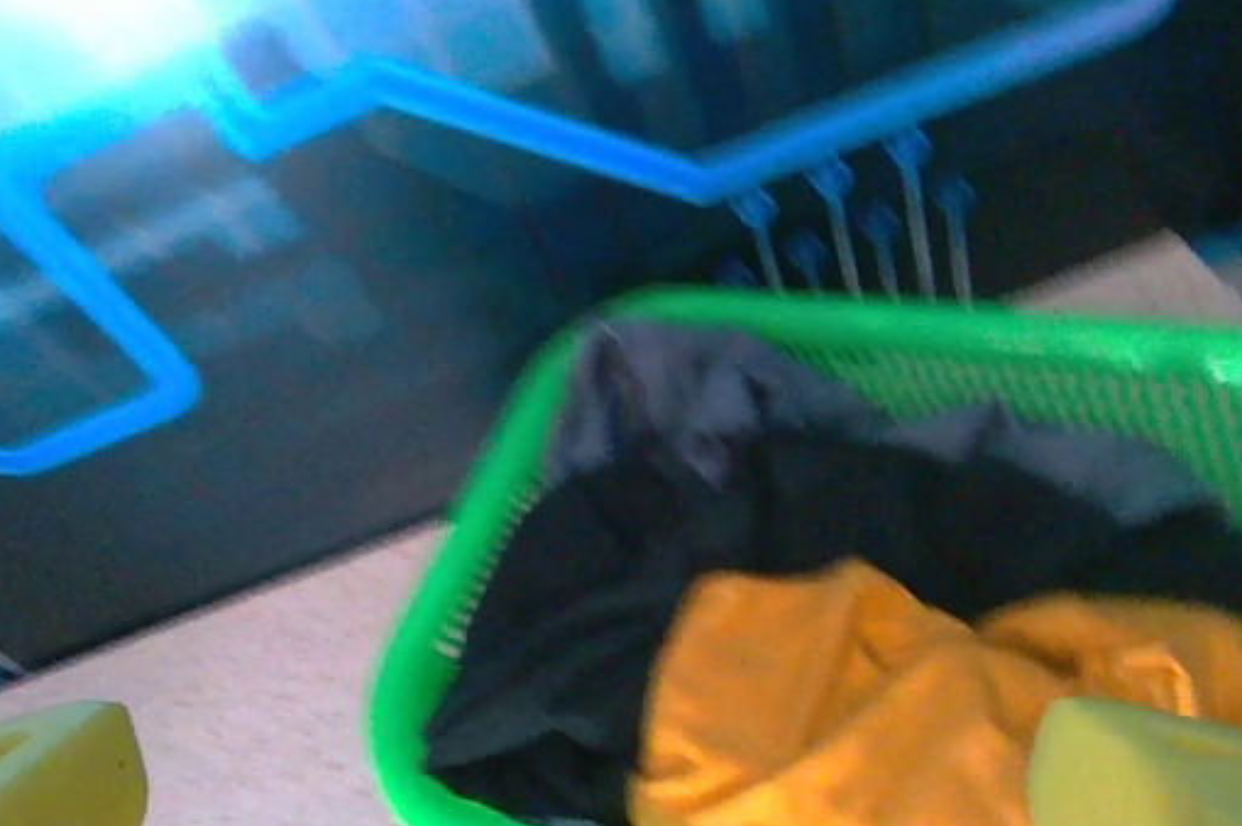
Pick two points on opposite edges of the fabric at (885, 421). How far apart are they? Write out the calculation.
Actual size: about 23.1 cm
Endpoints: (567, 399), (1130, 438)
Size in pixels = sqrt((1130 - 567)^2 + (438 - 399)^2) = 564 px
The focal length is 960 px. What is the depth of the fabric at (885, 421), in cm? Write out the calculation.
Depth = focal length * actual size / size in pixels = 960 * 23.1 / 564 = 39.3 cm
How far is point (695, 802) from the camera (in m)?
0.305
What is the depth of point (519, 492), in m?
0.428
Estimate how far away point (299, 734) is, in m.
0.500
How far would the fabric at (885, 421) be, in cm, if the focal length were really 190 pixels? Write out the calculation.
Depth = focal length * actual size / size in pixels = 190 * 23.1 / 564 = 7.8 cm
